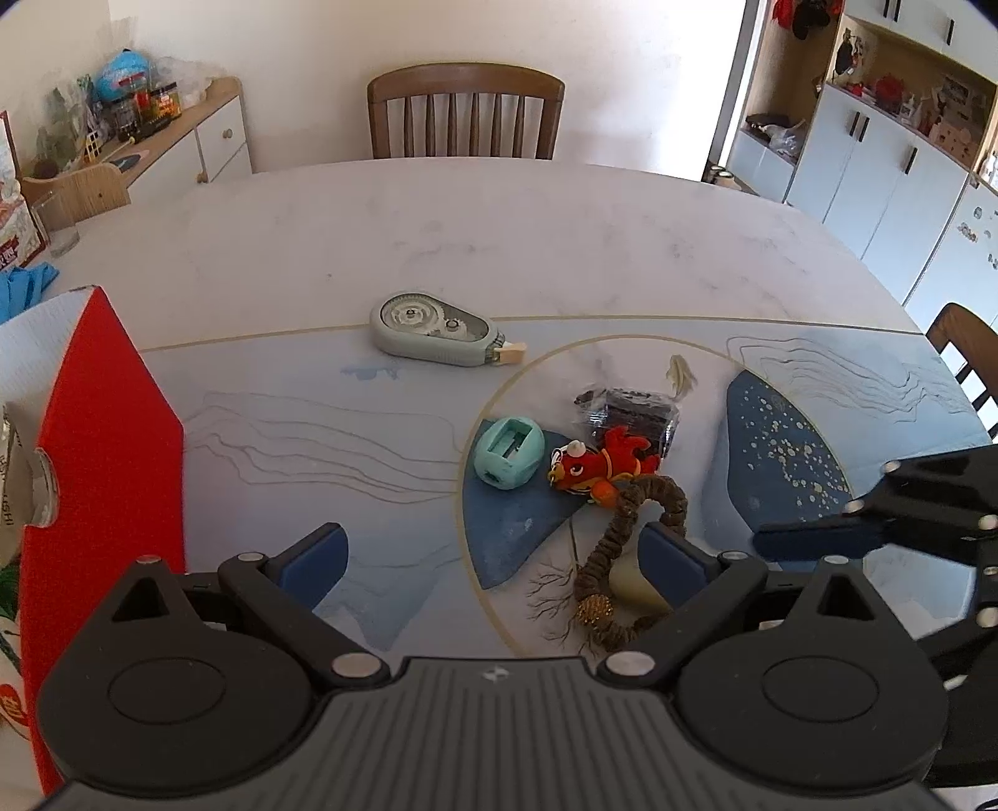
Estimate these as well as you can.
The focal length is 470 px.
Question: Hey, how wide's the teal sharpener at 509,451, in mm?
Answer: about 31mm

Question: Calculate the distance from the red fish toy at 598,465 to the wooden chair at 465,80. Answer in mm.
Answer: about 996mm

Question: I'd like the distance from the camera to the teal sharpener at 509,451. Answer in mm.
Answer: about 222mm

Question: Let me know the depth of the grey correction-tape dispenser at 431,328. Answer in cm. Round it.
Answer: about 27cm

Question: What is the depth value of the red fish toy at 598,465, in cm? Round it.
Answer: about 21cm

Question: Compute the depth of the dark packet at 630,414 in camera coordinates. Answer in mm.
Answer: about 223mm

